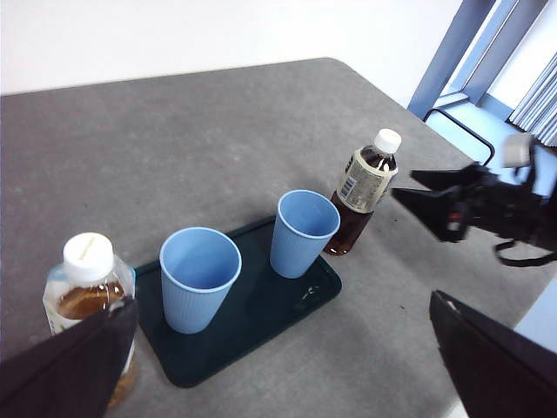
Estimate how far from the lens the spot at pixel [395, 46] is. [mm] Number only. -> 1450
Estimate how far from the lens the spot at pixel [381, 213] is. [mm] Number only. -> 731
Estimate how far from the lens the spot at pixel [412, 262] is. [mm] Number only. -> 663
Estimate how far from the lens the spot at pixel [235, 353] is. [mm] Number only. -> 465
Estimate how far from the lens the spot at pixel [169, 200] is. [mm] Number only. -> 608
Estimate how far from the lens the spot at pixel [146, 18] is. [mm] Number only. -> 737
